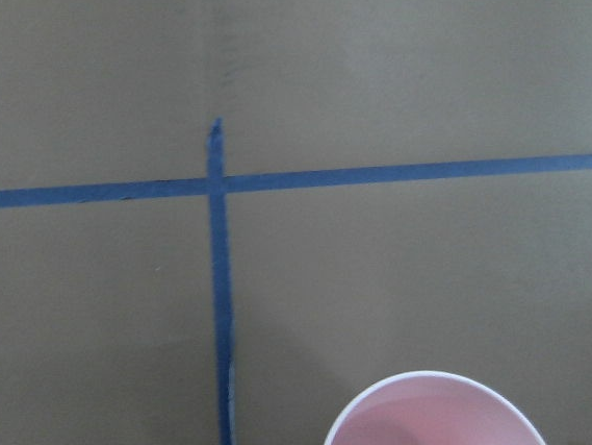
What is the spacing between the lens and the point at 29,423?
0.733 feet

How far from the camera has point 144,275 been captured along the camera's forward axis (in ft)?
0.82

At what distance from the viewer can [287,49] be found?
1.003ft

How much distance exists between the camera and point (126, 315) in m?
0.24

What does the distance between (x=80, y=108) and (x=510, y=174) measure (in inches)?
10.16

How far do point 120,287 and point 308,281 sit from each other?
0.10m

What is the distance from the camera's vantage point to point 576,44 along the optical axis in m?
0.34

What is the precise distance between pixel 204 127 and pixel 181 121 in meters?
0.01

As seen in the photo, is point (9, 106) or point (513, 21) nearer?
point (9, 106)

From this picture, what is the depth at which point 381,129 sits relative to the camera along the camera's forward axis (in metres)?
0.30

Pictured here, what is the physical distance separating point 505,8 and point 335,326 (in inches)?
9.94

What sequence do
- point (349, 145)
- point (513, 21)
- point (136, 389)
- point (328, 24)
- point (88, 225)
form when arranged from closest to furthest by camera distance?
point (136, 389) < point (88, 225) < point (349, 145) < point (328, 24) < point (513, 21)

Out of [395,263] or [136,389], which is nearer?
[136,389]

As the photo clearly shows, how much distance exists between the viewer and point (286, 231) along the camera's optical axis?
269 millimetres

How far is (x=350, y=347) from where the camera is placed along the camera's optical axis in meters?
0.26

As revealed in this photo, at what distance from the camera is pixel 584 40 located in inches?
13.47

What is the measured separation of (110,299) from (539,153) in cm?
26.8

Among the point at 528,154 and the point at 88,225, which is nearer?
the point at 88,225

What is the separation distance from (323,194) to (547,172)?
0.473ft

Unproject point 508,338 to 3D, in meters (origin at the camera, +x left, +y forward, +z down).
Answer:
(-0.117, 0.269, 0.064)

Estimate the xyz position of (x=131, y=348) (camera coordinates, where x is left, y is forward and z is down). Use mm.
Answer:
(82, 239, 63)

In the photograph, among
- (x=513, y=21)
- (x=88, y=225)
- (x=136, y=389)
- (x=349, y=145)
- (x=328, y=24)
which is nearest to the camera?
(x=136, y=389)

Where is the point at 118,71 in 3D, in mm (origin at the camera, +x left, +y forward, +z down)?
(105, 285, -89)
